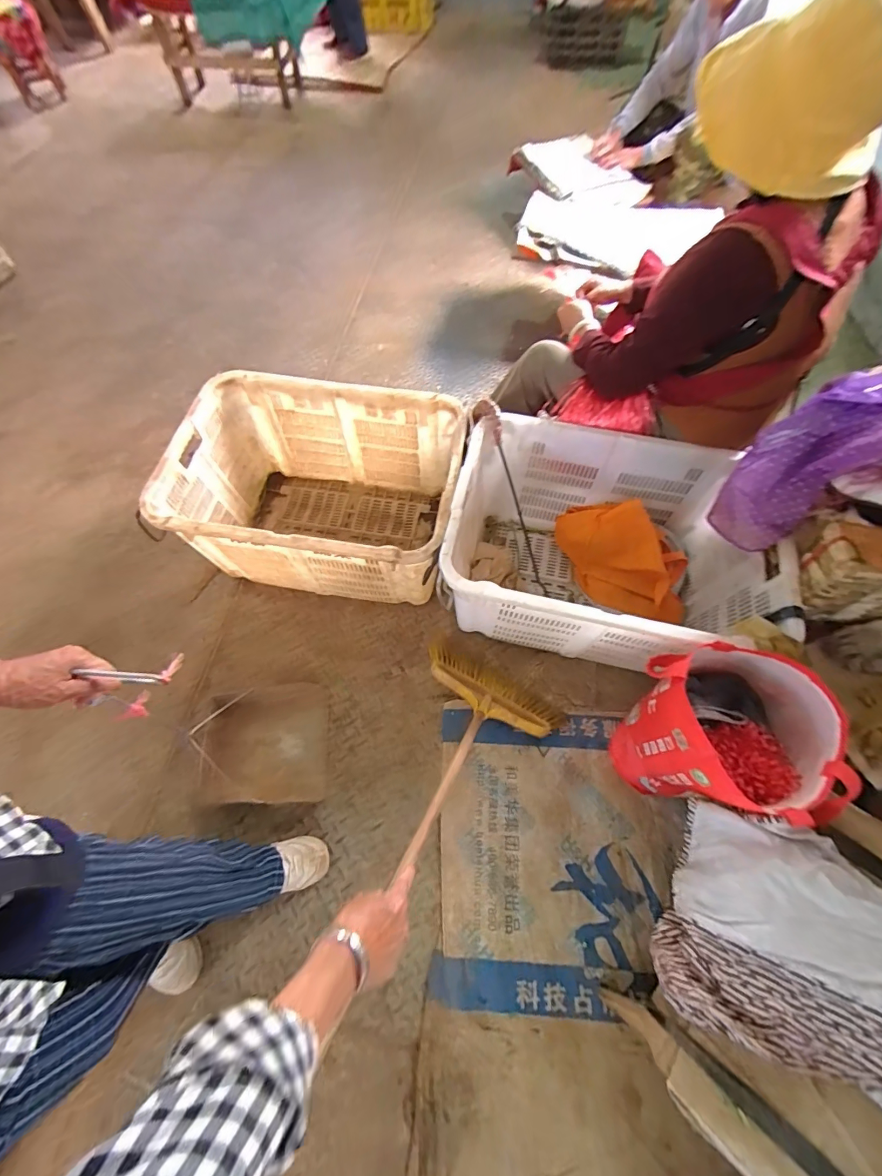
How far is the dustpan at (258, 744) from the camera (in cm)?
98.1
